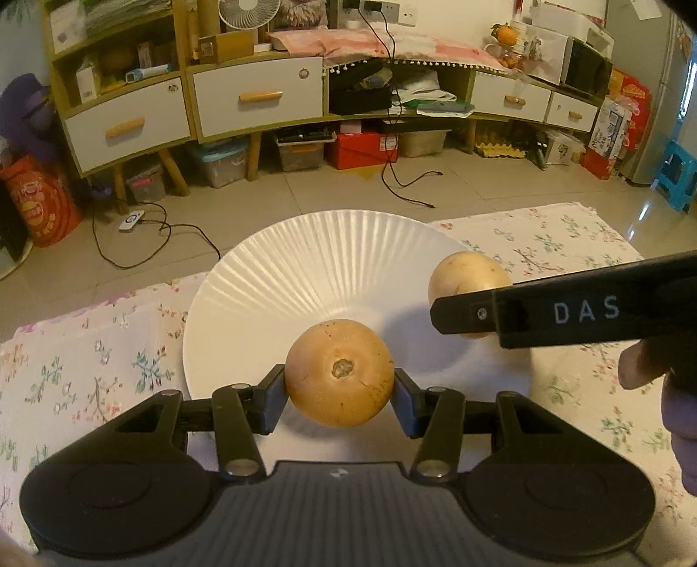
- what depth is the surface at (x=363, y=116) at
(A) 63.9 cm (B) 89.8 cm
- (B) 89.8 cm
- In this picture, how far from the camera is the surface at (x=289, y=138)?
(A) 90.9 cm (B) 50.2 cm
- (A) 90.9 cm
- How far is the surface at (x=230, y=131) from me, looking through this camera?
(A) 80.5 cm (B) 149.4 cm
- (A) 80.5 cm
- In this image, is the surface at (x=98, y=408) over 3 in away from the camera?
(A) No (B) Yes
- (B) Yes
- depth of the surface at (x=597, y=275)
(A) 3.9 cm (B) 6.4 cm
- (B) 6.4 cm
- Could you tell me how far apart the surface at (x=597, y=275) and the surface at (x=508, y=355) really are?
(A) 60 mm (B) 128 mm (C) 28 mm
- (B) 128 mm
